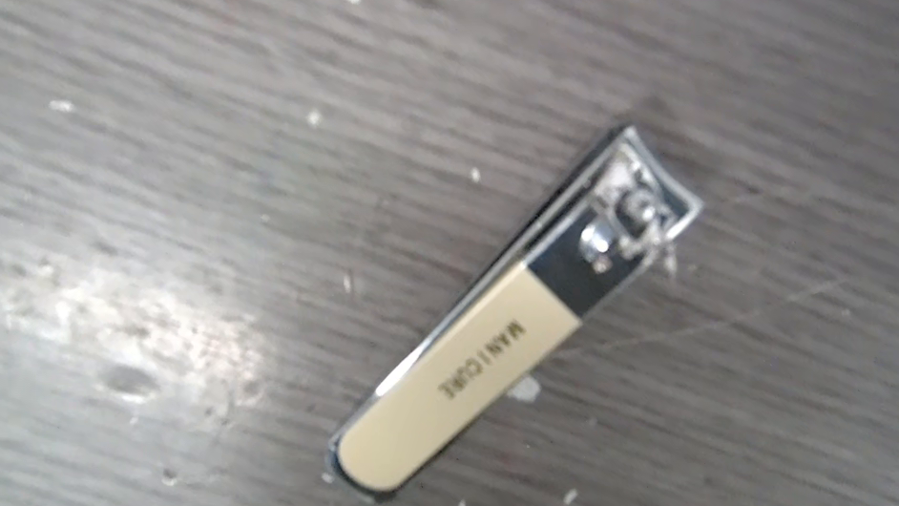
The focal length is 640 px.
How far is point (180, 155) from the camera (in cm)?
7.7
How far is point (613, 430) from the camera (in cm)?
8.7
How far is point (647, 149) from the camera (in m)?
0.08
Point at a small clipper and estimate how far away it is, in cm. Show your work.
Pixel: (617, 210)
Opposite edges: (365, 493), (660, 166)
Size in pixels = sqrt((660 - 365)^2 + (493 - 166)^2) = 440 px
True size: about 5.4 cm
Depth = focal length * true size / size in pixels = 640 * 5.4 / 440 = 7.9 cm
